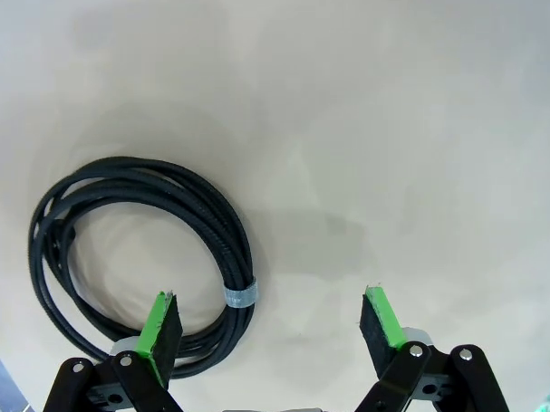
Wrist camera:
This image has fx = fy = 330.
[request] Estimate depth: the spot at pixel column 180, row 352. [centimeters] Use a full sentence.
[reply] The camera sees the spot at pixel column 180, row 352 at a depth of 19.1 cm.
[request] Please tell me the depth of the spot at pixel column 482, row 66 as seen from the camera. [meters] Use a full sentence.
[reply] From where the picture was taken, the spot at pixel column 482, row 66 is about 0.130 m away.
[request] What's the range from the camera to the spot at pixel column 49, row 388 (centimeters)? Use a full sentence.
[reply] The depth of the spot at pixel column 49, row 388 is 24.3 cm.
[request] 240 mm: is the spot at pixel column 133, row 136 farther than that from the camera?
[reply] Nope.
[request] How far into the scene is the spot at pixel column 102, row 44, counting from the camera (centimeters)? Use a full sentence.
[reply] The spot at pixel column 102, row 44 has a depth from the camera of 13.8 cm.
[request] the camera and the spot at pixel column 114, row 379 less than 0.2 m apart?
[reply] Yep.
